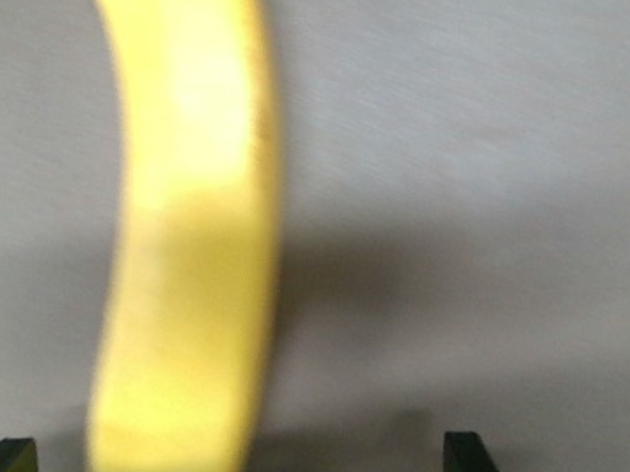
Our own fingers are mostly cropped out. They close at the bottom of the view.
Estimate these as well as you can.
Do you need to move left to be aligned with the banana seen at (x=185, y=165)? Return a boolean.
true
